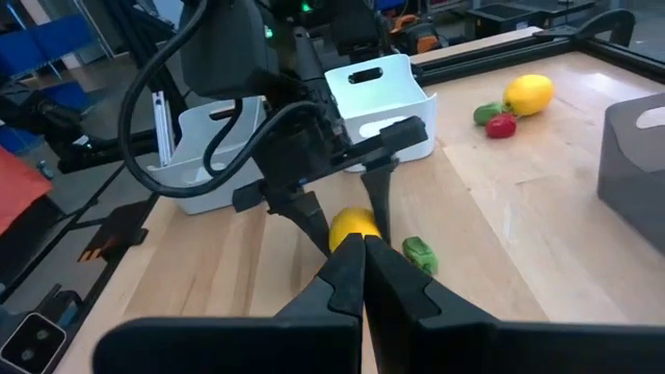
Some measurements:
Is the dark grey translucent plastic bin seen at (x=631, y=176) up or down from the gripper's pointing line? down
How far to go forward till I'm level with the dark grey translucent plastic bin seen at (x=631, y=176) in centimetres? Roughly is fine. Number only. 16
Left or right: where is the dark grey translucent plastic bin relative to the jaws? right
